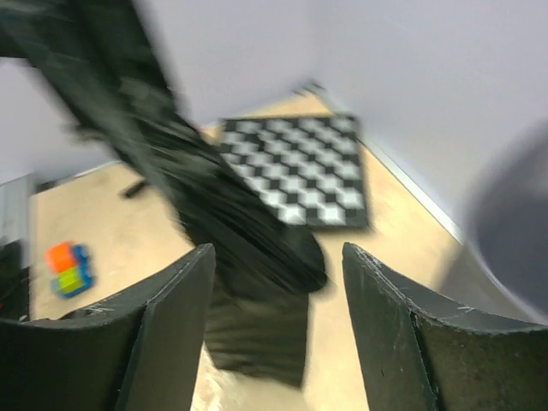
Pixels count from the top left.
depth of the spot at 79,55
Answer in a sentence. As far as I can tell, the spot at 79,55 is 17.3 cm from the camera.
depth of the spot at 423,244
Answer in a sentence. As far as I can tell, the spot at 423,244 is 57.9 cm from the camera.
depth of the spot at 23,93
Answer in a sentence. As far as I can tell, the spot at 23,93 is 65.1 cm from the camera.
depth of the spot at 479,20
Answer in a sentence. As far as I can tell, the spot at 479,20 is 43.4 cm from the camera.
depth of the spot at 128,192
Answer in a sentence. As far as I can tell, the spot at 128,192 is 70.5 cm from the camera.
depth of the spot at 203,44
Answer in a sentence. As far as I can tell, the spot at 203,44 is 73.2 cm from the camera.
